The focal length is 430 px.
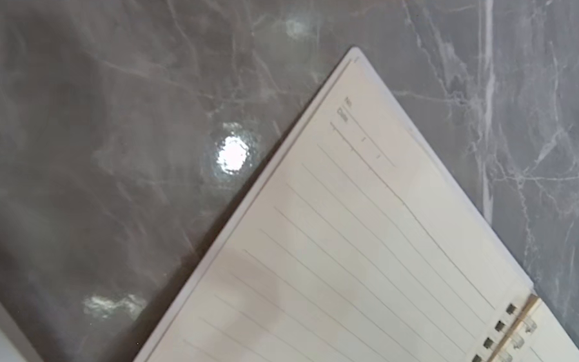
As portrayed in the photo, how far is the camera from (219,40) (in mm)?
127

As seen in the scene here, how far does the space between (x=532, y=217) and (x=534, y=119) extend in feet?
0.145

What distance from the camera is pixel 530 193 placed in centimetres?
19.8

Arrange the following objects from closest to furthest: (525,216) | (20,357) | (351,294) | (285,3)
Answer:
(20,357), (285,3), (351,294), (525,216)

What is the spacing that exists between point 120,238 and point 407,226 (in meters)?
0.105

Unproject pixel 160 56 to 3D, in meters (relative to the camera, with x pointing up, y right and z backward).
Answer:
(0.030, -0.034, -0.121)

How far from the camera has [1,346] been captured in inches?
4.24

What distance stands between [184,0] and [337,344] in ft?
0.403

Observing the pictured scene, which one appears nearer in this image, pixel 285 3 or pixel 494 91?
pixel 285 3

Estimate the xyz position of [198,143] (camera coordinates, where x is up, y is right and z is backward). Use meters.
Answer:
(0.009, -0.026, -0.129)

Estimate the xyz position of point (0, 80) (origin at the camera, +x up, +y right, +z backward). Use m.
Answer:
(0.021, -0.068, -0.108)

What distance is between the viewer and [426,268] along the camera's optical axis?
178 mm

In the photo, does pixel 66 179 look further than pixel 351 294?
No

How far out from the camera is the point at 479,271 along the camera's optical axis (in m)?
0.193

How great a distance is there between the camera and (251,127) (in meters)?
0.135

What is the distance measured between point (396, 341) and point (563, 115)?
0.401 feet

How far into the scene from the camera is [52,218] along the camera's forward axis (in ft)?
0.382

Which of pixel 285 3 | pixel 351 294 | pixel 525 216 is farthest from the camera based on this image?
pixel 525 216

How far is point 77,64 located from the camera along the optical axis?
4.47 inches

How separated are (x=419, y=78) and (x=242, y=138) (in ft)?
0.226

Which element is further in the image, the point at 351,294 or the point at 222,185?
the point at 351,294

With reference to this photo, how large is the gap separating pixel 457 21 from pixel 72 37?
0.410 feet

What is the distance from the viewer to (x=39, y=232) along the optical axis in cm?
11.6
